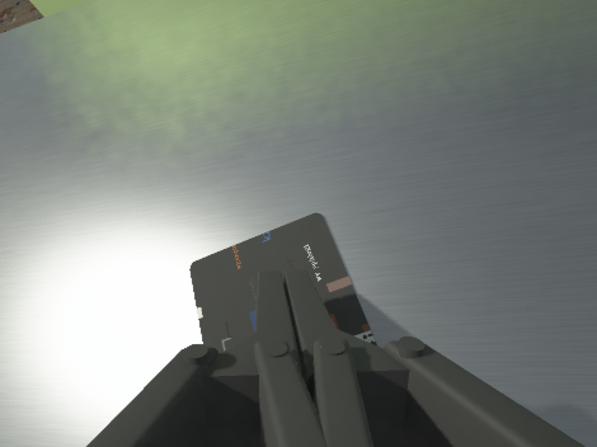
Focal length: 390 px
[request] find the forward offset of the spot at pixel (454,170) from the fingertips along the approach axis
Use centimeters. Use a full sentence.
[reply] The gripper's remaining advance to be level with the spot at pixel (454,170) is 2.4 cm.
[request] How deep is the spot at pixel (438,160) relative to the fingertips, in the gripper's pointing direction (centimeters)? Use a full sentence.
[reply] The forward offset of the spot at pixel (438,160) from the gripper's fingertips along the approach axis is 2.9 cm.
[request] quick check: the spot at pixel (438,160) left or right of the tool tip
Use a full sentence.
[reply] Relative to my fingers, the spot at pixel (438,160) is on my right.
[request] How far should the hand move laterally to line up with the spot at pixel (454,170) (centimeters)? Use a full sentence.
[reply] The lateral move that lines the hand up with the spot at pixel (454,170) is 5.9 cm right.
